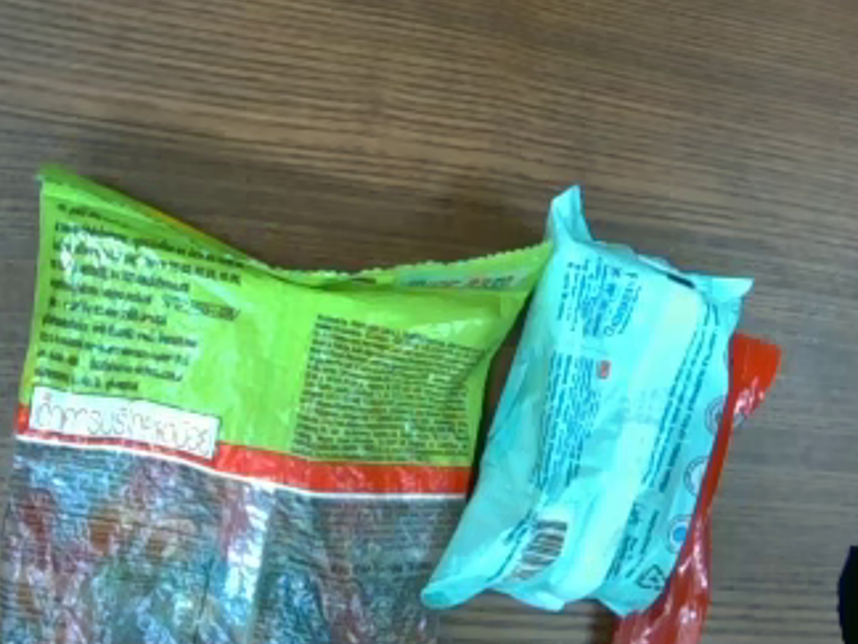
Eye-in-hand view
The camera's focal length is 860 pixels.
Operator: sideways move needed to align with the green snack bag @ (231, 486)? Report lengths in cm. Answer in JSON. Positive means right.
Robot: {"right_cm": -5.0}
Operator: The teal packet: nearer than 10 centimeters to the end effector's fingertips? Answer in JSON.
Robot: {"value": false}
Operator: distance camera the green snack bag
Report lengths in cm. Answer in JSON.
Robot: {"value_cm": 23.1}
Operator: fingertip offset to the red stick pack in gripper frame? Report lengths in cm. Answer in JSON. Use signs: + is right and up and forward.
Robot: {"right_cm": 8.7, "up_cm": -15.1, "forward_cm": 13.5}
